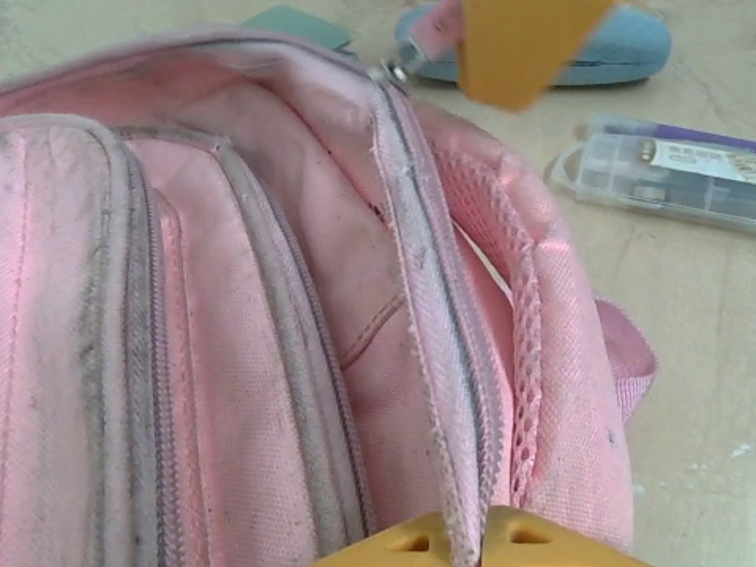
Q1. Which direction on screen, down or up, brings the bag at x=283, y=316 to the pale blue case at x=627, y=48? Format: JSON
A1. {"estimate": "up"}

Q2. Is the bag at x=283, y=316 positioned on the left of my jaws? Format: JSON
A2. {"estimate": true}

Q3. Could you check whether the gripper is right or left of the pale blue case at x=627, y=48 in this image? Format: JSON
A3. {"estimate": "left"}

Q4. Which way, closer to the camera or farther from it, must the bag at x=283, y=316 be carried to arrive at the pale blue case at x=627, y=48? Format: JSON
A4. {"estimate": "farther"}

